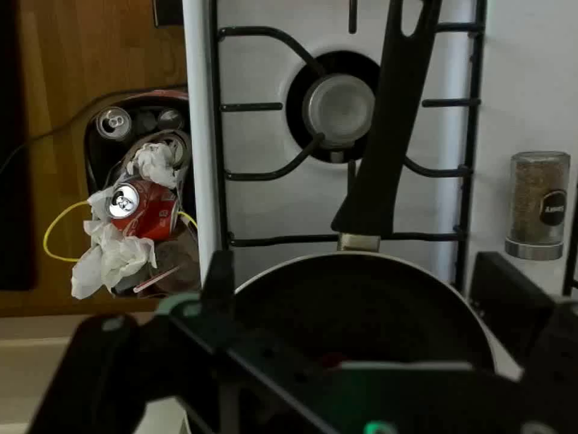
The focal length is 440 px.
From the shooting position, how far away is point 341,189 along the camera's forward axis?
414mm

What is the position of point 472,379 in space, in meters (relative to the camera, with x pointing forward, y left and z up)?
(0.095, -0.038, -0.034)

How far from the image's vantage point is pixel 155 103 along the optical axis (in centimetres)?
83.5

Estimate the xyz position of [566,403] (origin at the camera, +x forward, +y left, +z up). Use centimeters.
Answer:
(7.9, -4.8, -3.2)

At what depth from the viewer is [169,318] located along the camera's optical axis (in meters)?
0.112

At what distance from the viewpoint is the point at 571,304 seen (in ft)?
0.401

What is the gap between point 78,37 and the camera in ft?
4.114

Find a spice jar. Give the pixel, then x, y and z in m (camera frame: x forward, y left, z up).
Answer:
[539, 201], at (0.378, -0.208, 0.013)

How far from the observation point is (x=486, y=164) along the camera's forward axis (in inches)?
16.09

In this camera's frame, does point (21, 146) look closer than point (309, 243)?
No

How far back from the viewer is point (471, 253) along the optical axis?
0.428m

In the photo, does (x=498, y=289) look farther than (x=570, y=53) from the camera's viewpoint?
No

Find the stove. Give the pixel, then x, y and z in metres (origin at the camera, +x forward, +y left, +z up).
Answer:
(538, 90), at (0.395, -0.216, 0.110)

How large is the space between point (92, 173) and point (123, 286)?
214 millimetres

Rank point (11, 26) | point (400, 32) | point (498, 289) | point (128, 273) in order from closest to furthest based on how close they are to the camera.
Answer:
point (498, 289) → point (400, 32) → point (128, 273) → point (11, 26)

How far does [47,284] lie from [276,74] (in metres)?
1.377

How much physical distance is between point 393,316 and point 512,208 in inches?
5.58

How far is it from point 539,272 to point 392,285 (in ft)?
0.544

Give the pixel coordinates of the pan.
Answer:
(361, 301)

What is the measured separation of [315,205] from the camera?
1.367 feet
